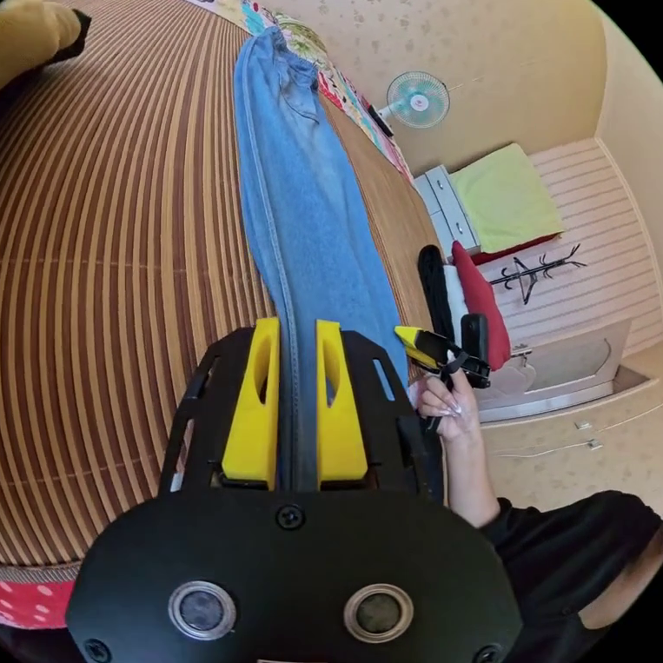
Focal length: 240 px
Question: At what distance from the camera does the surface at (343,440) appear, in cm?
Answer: Close to 7.1 cm.

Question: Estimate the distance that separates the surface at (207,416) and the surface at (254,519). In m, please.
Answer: 0.039 m or so.

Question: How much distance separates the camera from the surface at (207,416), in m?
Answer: It's about 0.071 m away.

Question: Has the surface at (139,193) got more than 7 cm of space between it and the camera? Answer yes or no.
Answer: yes

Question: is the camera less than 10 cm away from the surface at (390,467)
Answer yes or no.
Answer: yes

